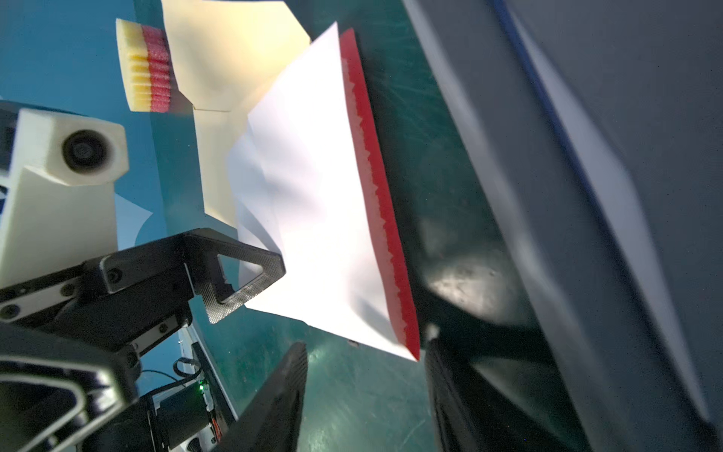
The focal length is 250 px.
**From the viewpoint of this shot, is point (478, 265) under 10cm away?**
Yep.

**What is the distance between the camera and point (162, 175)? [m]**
Around 0.475m.

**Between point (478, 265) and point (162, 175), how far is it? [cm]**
Around 57.7cm.

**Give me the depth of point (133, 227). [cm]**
Around 50.6cm.

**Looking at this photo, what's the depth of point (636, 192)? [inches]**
Around 2.0in.

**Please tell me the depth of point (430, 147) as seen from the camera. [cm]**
Around 8.4cm.

